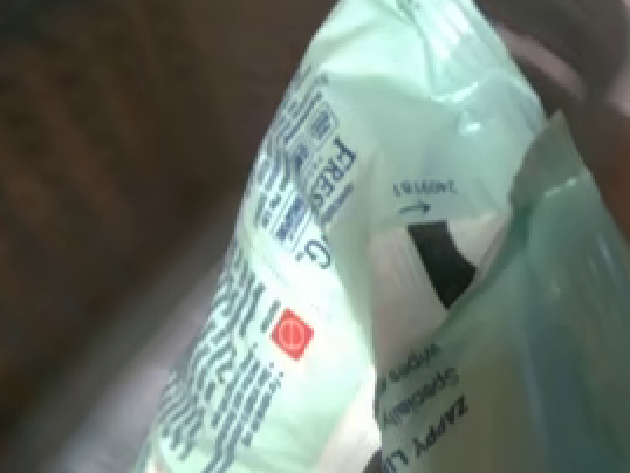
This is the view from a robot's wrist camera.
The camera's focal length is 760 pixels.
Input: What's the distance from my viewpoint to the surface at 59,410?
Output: 20.2in
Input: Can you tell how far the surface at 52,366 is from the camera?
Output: 21.1in
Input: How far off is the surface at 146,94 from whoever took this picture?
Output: 21.3in
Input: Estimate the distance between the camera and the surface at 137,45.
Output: 20.1in
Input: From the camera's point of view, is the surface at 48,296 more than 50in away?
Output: No
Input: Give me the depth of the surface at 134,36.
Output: 19.8in
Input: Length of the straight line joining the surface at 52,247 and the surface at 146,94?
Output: 4.8in
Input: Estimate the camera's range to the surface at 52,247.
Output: 21.6in
